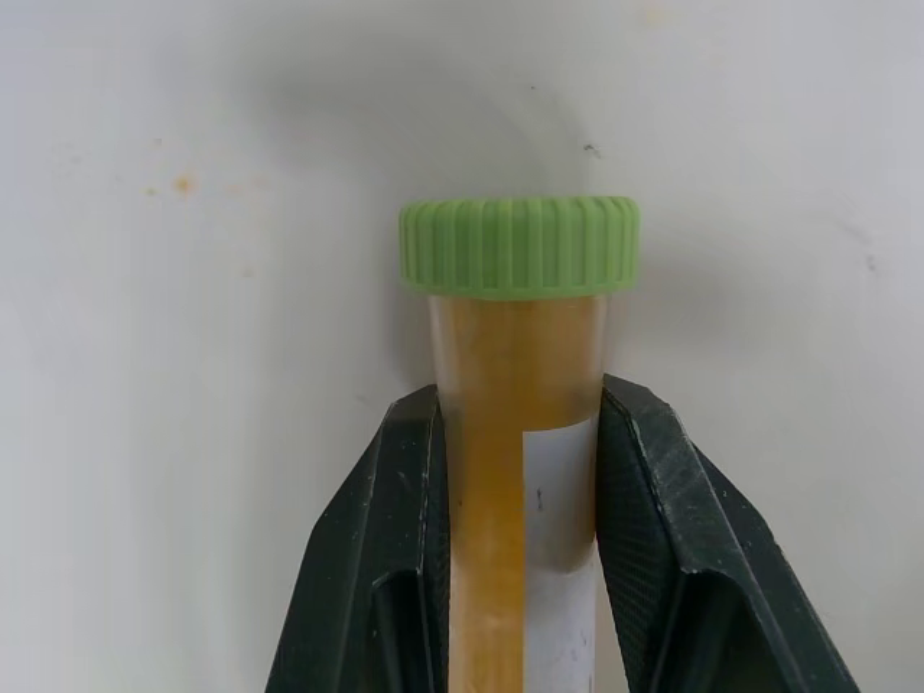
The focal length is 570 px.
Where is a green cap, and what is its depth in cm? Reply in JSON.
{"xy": [506, 249], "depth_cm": 7.1}
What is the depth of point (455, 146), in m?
0.095
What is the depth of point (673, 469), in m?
0.068
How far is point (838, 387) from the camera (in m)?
0.100
